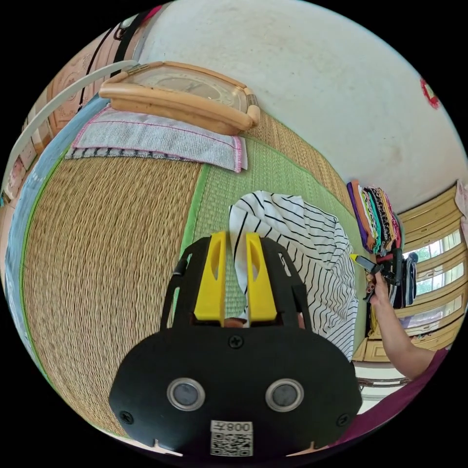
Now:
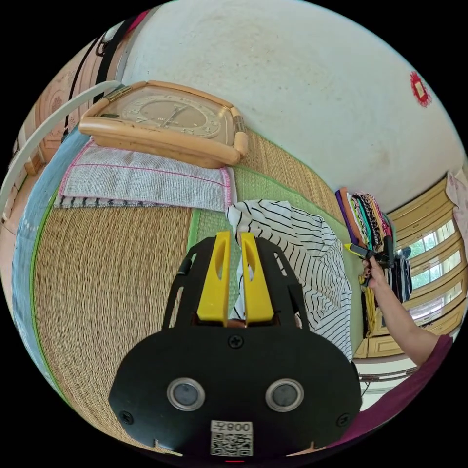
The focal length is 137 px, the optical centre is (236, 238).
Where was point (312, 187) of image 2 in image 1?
[323, 172]
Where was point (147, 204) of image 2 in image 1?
[157, 155]
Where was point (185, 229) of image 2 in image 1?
[192, 182]
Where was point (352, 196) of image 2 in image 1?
[363, 189]
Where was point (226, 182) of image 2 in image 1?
[238, 145]
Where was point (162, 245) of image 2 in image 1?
[167, 193]
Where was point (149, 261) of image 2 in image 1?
[151, 206]
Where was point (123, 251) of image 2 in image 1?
[126, 195]
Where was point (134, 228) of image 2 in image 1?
[141, 175]
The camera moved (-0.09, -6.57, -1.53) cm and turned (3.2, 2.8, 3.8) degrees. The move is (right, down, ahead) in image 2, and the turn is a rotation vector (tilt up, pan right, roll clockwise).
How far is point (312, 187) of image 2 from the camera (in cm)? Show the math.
In image 1: (323, 172)
Lens distortion: too large to triangulate
Estimated depth ~ 64.6 cm
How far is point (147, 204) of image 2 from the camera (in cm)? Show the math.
In image 1: (157, 155)
Lens distortion: too large to triangulate
Estimated depth ~ 21.3 cm
